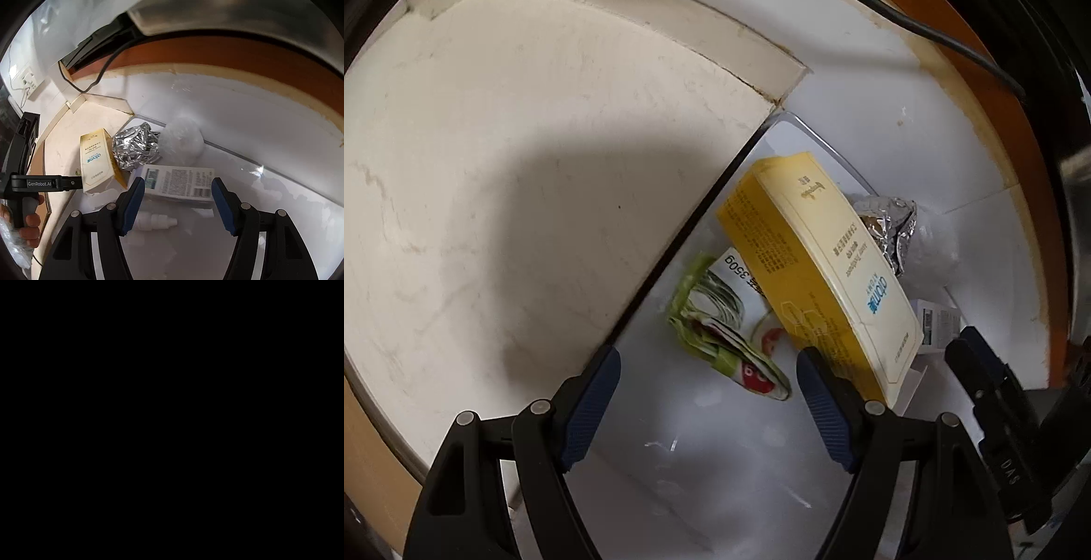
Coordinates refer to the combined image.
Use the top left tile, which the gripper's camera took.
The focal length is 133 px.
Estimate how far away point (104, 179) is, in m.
0.164
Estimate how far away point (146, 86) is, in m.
0.196
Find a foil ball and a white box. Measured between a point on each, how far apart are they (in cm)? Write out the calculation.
Foil ball: at (135, 149), depth ≈ 19.0 cm
White box: at (178, 183), depth ≈ 15.0 cm
Difference across the image ≈ 7.5 cm
Depth difference = 19.0 - 15.0 = 4.0 cm
Total distance = √(difference across the image² + depth difference²) = √(7.5² + 4.0²) = 8.5 cm
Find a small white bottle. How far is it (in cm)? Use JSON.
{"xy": [154, 222], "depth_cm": 14.9}
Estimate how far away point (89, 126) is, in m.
0.345
